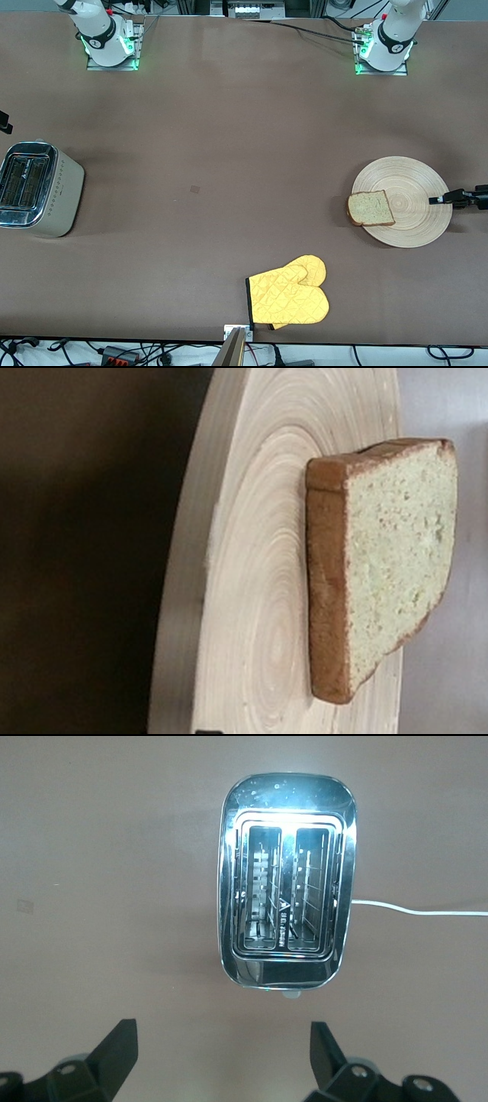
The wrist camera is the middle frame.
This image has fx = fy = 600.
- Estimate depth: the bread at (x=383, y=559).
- Approx. 29.0 centimeters.
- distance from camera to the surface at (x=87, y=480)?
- Approx. 18.5 centimeters.
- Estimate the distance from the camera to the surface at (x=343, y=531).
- Approx. 25.6 centimeters.
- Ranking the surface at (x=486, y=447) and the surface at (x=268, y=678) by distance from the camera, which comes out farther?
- The surface at (x=486, y=447).
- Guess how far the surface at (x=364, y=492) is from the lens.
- Approx. 26.3 centimeters.
